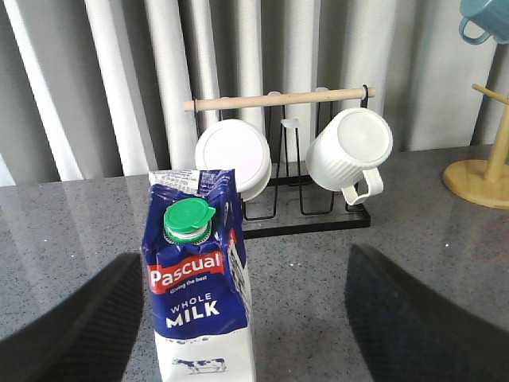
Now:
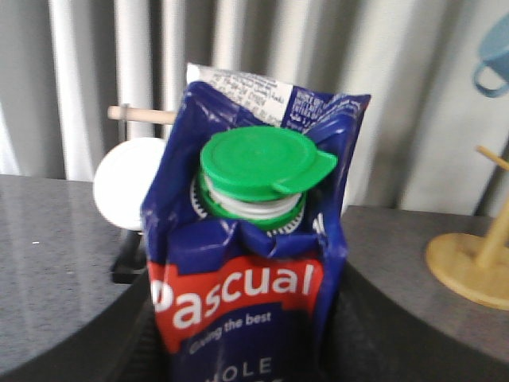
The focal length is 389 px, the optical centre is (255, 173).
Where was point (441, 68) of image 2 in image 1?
[431, 26]
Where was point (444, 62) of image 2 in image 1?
[433, 20]
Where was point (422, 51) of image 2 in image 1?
[414, 14]
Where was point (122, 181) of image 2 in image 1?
[214, 158]
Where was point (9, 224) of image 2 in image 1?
[93, 221]
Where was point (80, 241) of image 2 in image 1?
hidden
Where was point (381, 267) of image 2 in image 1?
[411, 196]
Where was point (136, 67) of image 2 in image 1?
[179, 67]
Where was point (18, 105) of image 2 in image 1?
[74, 119]
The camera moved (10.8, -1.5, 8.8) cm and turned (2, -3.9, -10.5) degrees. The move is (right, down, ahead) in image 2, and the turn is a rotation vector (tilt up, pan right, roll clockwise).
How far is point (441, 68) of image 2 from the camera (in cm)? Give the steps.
Same point in image 1: (431, 26)
Lens distortion: small
With the camera's turn undone = (431, 26) rotated by (-2, 3.9, 10.5) degrees = (485, 74)
Parallax in x = 485 - 441 = 44 px
Pixels from centre = 485 - 255 = 230 px
Depth = (focal length * move right - pixels from centre * move ahead) / parallax = (389 * 10.8 - 230 * 8.8) / 44 = (4201.2 - 2024) / 44 = 2177.2 / 44 = 49.5 cm
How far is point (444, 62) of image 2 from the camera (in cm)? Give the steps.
Same point in image 1: (433, 20)
Lens distortion: small
With the camera's turn undone = (433, 20) rotated by (-2, 3.9, 10.5) degrees = (488, 68)
Parallax in x = 488 - 444 = 44 px
Pixels from centre = 488 - 255 = 233 px
Depth = (focal length * move right - pixels from centre * move ahead) / parallax = (389 * 10.8 - 233 * 8.8) / 44 = (4201.2 - 2050.4) / 44 = 2150.8 / 44 = 48.9 cm
